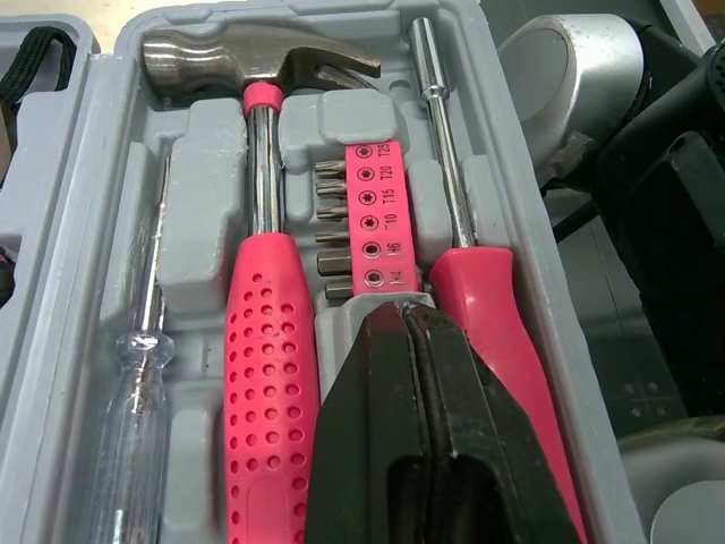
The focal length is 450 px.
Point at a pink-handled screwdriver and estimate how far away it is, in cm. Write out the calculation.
Location: (476, 295)
Opposite edges: (440, 302), (511, 276)
Size in the image = sqrt((511 - 440)^2 + (302 - 276)^2) = 76 px
Real size: about 1.8 cm
Distance from the camera = focal length * real size / size in the image = 450 * 1.8 / 76 = 10.7 cm
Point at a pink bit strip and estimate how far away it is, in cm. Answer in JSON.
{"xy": [373, 217], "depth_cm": 11.7}
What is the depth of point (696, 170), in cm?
17.0
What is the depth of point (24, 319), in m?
0.103
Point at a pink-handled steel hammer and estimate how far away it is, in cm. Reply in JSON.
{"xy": [266, 329], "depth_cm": 10.3}
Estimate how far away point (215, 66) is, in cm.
13.9
